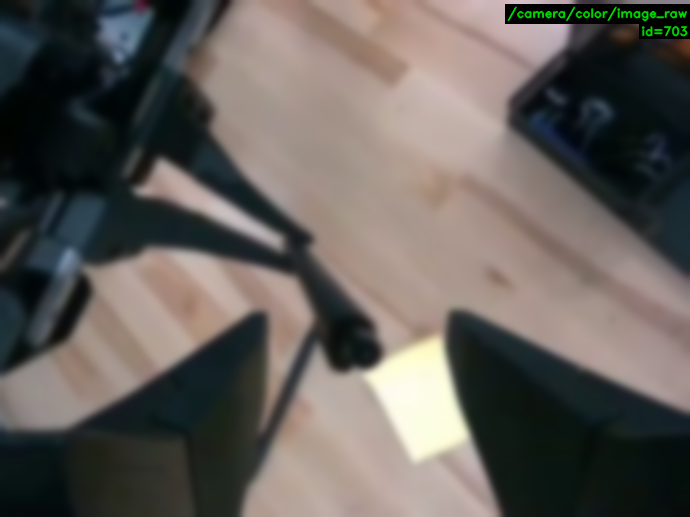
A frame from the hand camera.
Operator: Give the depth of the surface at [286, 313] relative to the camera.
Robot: 40 centimeters
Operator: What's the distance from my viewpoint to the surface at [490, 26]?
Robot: 37 centimeters
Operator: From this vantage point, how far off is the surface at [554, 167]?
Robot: 34 centimeters
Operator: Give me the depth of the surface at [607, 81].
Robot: 32 centimeters
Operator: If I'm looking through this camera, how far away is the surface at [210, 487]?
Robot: 6 centimeters
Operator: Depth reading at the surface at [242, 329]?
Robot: 9 centimeters
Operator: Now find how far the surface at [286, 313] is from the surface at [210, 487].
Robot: 33 centimeters
